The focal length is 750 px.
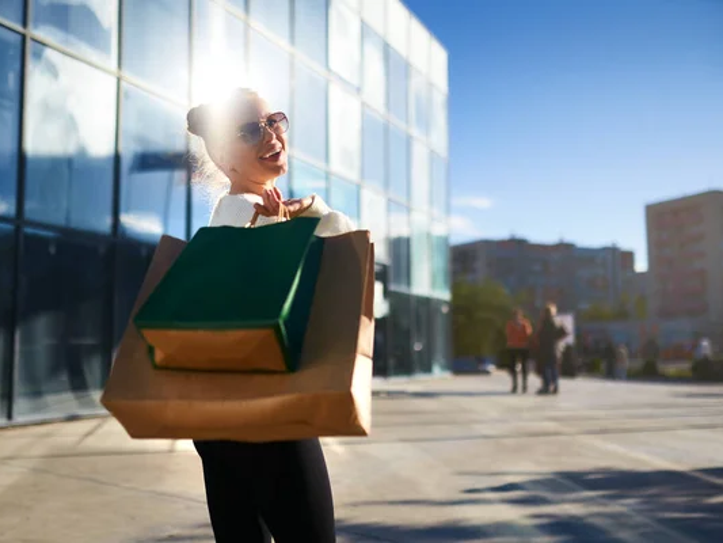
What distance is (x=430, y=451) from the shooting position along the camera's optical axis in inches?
259

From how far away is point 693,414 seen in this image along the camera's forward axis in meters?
10.7

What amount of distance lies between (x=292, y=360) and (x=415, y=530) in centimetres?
261

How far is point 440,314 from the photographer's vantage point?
80.6ft

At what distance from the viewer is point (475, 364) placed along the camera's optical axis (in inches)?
1428

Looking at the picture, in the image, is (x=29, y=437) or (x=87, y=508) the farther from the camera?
(x=29, y=437)

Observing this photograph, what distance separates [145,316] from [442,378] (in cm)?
2358

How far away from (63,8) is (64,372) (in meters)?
4.87

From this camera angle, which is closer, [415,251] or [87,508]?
[87,508]

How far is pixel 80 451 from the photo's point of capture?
261 inches

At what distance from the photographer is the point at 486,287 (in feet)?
188

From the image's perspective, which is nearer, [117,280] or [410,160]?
[117,280]

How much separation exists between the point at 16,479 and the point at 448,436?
4.14m

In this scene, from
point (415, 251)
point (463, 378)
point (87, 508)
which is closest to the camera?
point (87, 508)

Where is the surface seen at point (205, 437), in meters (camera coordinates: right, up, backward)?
(-0.31, -0.33, -1.50)

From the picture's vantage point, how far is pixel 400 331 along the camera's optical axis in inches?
844

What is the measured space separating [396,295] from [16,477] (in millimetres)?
16360

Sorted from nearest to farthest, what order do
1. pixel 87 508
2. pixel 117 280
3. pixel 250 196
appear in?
pixel 250 196
pixel 87 508
pixel 117 280

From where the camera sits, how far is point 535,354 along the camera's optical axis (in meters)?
15.8

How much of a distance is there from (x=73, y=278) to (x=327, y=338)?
30.9ft

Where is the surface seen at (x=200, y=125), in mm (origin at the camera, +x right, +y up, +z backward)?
(-439, 396, -2038)

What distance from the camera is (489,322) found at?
51.1m

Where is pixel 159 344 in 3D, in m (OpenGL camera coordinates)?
(-0.39, -0.14, -1.44)
